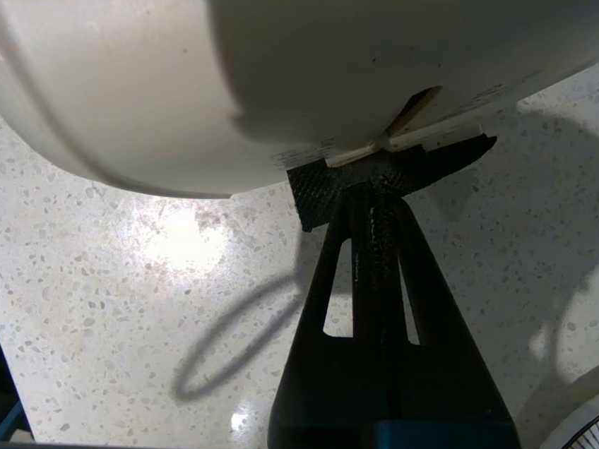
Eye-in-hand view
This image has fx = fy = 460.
Prompt: What depth does the camera see the point at (549, 328) at?
Response: About 23.1 cm.

Prompt: Estimate how far from the lens the point at (234, 344) is.
Response: About 23.0 cm.

Prompt: please estimate depth for the point at (247, 329)
Response: About 22.9 cm.

Prompt: Report the point-to-point distance between the point at (549, 328) and the point at (234, 344).
Response: About 16.4 cm.

Prompt: How far away from the viewer does the point at (82, 299) sit?
Response: About 22.6 cm.

Prompt: what depth is the point at (522, 319) at
Response: About 23.1 cm.

Prompt: Estimate how far from the lens the point at (482, 258) is.
Response: About 22.6 cm.

